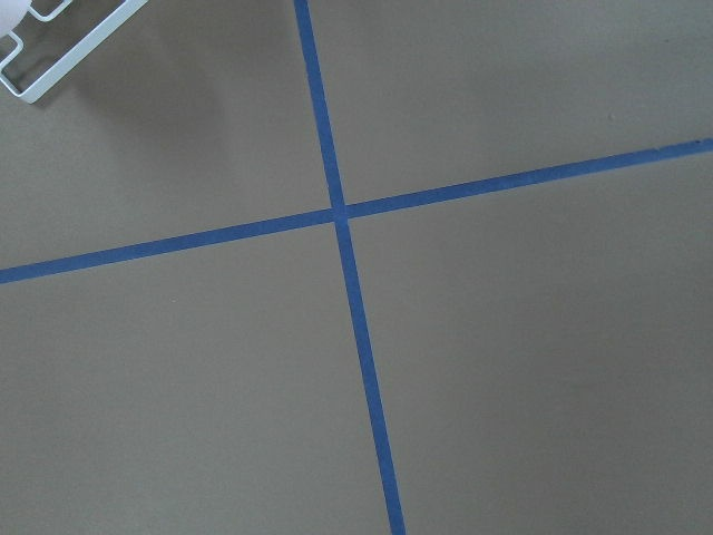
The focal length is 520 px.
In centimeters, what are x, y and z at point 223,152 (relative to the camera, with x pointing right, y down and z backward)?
(-9.4, -8.3, -36.5)

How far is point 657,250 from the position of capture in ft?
1.197

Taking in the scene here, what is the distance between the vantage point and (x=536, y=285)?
364 millimetres

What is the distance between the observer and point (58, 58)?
1.192ft

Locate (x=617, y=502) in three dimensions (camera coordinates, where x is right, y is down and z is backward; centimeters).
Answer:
(18.1, 16.1, -35.9)

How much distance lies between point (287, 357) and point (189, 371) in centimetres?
6.9

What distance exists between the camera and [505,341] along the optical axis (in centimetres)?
36.3

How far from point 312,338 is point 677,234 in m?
0.268

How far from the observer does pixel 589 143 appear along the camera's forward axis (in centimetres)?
36.7

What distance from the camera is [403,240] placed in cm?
36.4

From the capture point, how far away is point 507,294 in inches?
14.31

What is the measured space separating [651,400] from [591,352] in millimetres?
54

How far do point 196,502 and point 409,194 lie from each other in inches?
10.24

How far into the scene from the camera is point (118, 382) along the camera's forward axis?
1.182ft

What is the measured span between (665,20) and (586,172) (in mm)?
125

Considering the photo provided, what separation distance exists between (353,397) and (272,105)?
213mm

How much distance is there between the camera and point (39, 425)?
35.9cm

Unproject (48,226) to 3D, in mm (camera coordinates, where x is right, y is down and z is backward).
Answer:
(-216, -31, -363)
